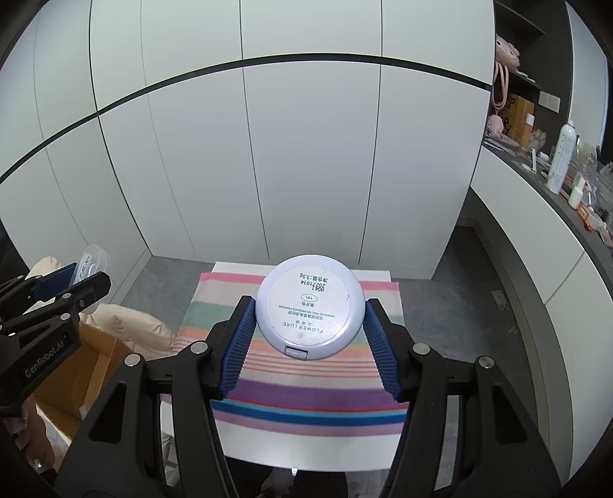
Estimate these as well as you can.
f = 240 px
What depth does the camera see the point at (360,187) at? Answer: 35.2 inches.
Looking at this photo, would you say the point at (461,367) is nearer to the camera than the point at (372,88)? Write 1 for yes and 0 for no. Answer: 1
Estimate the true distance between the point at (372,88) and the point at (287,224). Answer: 26.6 inches.
